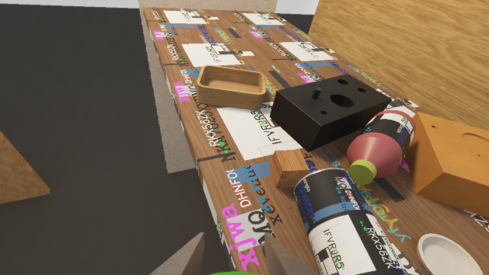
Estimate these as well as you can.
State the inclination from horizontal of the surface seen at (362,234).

~10°.

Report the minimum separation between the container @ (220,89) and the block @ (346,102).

~1 inch.

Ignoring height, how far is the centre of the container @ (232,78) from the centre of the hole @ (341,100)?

~8 inches.

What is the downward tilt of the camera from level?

~41°.

